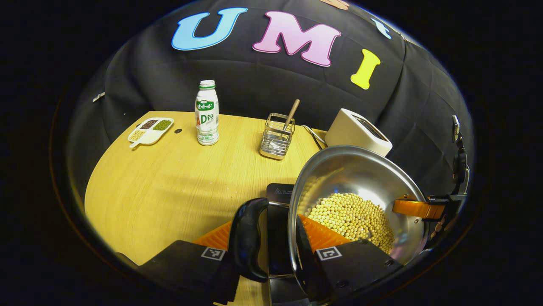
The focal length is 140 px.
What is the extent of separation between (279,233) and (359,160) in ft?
0.60

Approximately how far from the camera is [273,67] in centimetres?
46.3

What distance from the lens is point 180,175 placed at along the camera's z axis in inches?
10.51

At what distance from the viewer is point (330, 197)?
7.88 inches

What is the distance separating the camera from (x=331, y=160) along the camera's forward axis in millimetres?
183

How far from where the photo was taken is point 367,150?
194 millimetres

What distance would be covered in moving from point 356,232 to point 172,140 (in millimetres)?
521

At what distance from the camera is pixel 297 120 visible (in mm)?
668

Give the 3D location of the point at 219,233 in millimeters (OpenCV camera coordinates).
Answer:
(-41, 69, 86)

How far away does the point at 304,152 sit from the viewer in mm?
429

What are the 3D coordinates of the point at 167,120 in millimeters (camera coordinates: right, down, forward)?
(-391, -150, 388)

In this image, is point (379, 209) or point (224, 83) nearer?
point (379, 209)

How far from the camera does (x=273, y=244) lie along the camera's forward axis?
0.13 m

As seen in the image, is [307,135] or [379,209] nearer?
[379,209]

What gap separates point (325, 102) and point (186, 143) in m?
0.64

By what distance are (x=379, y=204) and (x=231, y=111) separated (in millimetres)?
675

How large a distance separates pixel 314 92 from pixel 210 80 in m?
0.48

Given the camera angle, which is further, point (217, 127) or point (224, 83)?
point (224, 83)

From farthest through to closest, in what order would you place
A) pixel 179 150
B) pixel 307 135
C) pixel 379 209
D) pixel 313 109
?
pixel 313 109, pixel 307 135, pixel 179 150, pixel 379 209

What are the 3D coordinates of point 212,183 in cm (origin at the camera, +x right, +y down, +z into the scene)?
(-13.0, 7.0, 27.5)

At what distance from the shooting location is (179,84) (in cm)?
43.5

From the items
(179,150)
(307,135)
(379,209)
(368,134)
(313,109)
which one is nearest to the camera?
(379,209)

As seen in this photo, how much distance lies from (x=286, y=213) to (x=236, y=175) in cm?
17.4
